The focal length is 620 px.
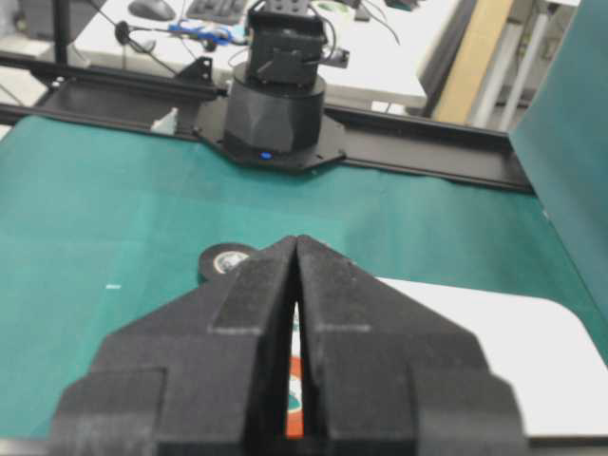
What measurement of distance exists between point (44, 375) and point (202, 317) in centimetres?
41.7

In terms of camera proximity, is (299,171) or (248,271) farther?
(299,171)

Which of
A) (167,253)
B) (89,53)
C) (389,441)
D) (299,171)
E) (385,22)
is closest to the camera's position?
(389,441)

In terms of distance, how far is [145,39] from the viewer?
1103 mm

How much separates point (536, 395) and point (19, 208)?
0.509m

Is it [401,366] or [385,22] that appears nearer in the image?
[401,366]

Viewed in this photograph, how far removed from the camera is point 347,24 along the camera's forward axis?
1.432 meters

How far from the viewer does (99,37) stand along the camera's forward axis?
3.577ft

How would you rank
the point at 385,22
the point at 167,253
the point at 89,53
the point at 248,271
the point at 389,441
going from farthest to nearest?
1. the point at 385,22
2. the point at 89,53
3. the point at 167,253
4. the point at 248,271
5. the point at 389,441

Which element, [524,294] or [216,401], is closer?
[216,401]

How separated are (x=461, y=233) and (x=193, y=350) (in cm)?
69.6

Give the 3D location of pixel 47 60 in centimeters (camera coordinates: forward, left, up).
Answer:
(90.4, 36.9, 25.8)

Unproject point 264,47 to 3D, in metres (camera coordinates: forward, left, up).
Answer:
(0.703, 0.040, 0.215)

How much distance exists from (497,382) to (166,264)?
53.4 centimetres

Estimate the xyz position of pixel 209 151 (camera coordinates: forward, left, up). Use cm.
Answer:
(77.3, 11.3, 10.6)

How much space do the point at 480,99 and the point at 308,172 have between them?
195.7 cm

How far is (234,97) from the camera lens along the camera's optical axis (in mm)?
760

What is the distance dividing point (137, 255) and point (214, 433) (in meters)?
0.541

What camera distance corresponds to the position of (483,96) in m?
2.520

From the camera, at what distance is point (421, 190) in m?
0.807

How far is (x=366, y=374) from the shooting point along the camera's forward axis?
0.074 meters

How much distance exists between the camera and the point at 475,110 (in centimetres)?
255.4

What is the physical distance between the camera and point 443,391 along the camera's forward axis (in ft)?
0.230
